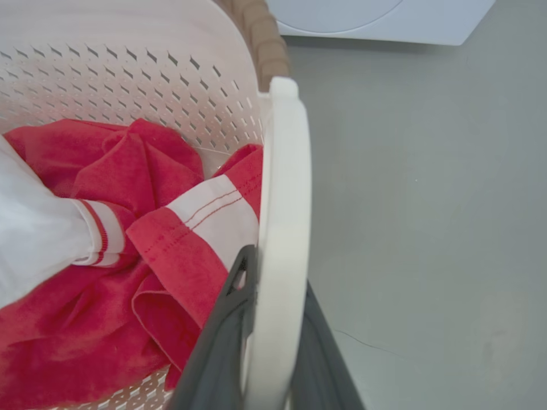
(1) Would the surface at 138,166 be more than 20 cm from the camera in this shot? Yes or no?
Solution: no
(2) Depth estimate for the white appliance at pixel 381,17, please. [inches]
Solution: approx. 7.7 in
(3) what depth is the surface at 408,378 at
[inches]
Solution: approx. 8.1 in
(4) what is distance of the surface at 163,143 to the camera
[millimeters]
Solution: approx. 185 mm
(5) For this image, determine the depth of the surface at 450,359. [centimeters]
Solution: approx. 20.3 cm
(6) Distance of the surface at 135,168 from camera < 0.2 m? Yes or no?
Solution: yes
